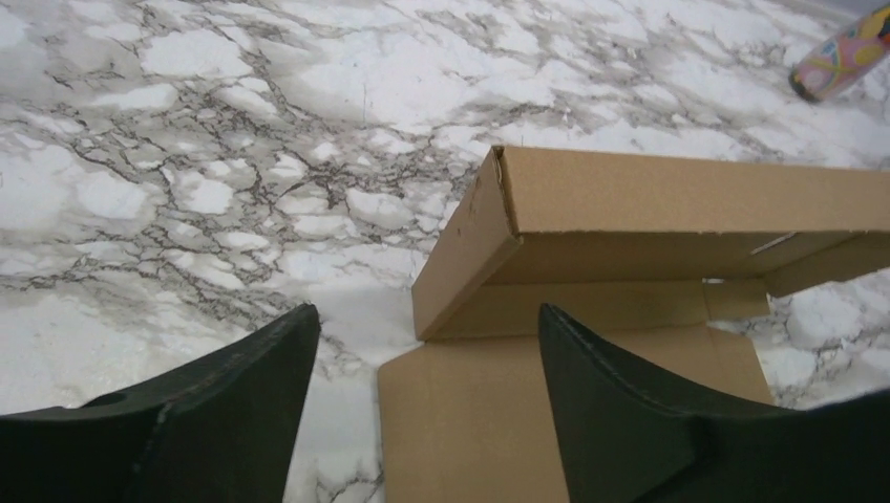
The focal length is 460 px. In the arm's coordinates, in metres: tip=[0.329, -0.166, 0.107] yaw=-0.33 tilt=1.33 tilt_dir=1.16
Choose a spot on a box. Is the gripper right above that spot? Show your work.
Box: at (740, 215)
Where the gripper would land: (381, 370)
Offset right in the image ≈ 0.098 m
Offset up in the image ≈ 0.029 m
Image right, in the arm's axes = (cos(yaw), sin(yaw)) = (cos(-0.33), sin(-0.33)) = (0.946, -0.324)
Image up, in the arm's axes = (-sin(yaw), cos(yaw)) = (0.324, 0.946)
Move = offset right · image right + offset up · image up = 0.098 · (0.946, -0.324) + 0.029 · (0.324, 0.946) = (0.102, -0.004) m
New position = tip + move = (0.329, -0.166) + (0.102, -0.004) = (0.431, -0.170) m
Length of the move = √(0.102² + (-0.004)²) = 0.102 m
Lined up (within 0.02 m)? 0.102 ≥ 0.02, so no
